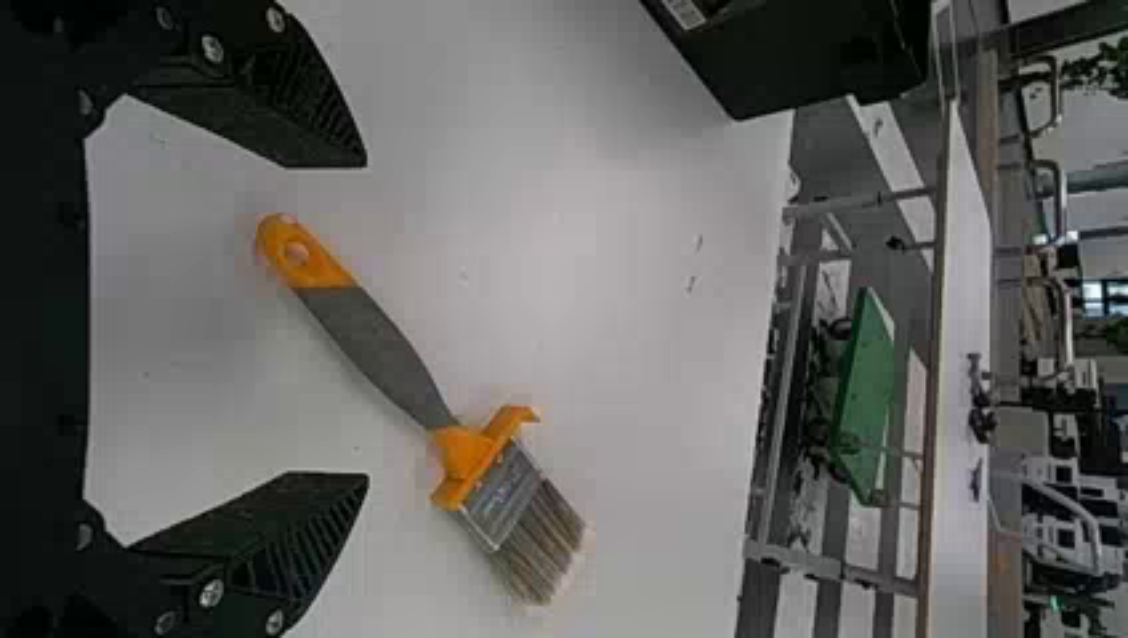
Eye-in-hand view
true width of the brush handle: 2 centimeters.
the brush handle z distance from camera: 24 centimeters.
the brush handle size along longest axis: 11 centimeters.
